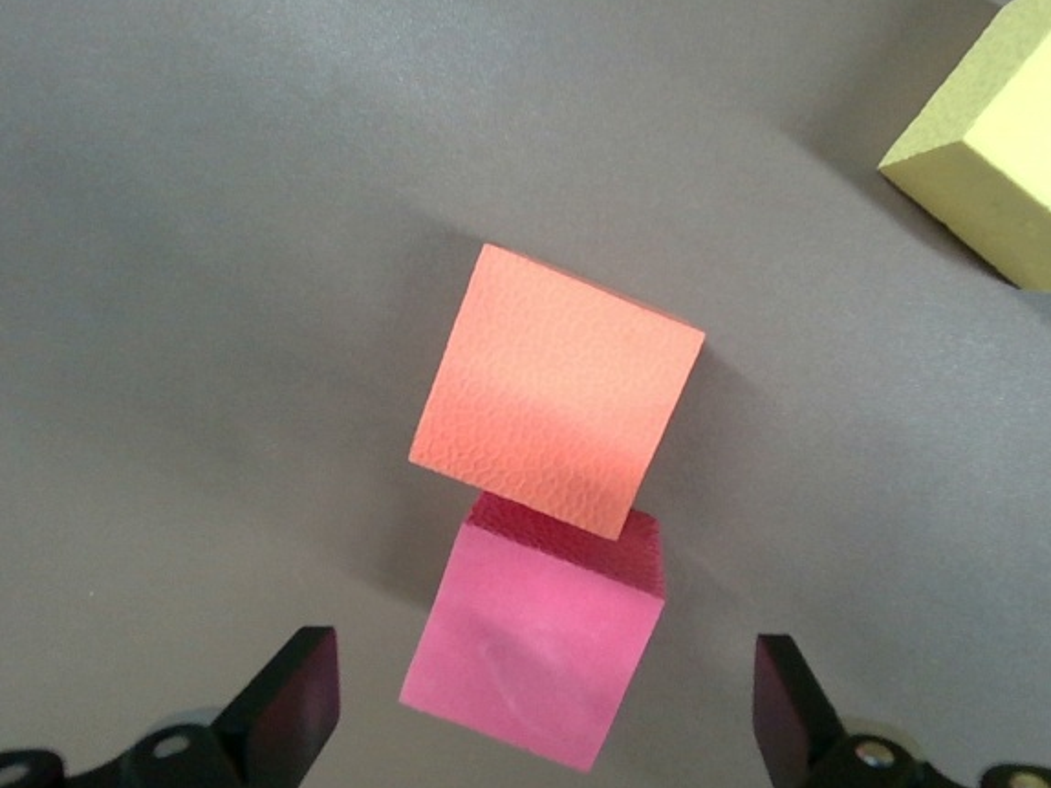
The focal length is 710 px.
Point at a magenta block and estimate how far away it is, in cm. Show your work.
Position in the image: (546, 605)
Opposite edges: (443, 578), (642, 653)
Size in pixels = sqrt((642 - 443)**2 + (653 - 578)**2) = 213 px
Actual size ~ 5.9 cm
Distance from the camera = focal length * actual size / size in pixels = 710 * 5.9 / 213 = 19.7 cm
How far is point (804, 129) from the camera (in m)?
0.224
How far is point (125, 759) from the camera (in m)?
0.102
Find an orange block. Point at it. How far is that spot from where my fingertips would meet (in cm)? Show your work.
Where the fingertips would meet: pixel (547, 670), depth ~ 16.4 cm
Orange block: pixel (559, 380), depth ~ 18.1 cm
Forward = object depth - fingertip depth = 18.1 - 16.4 = 1.7 cm
Right of the fingertips ~ 0.2 cm
Down from the fingertips ~ -6.8 cm
Distance = sqrt(forward**2 + right**2 + down**2) = sqrt(1.7**2 + 0.2**2 + (-6.8)**2) = 7.0 cm
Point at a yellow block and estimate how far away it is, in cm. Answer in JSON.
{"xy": [1039, 154], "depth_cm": 16.8}
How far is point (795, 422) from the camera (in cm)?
24.2
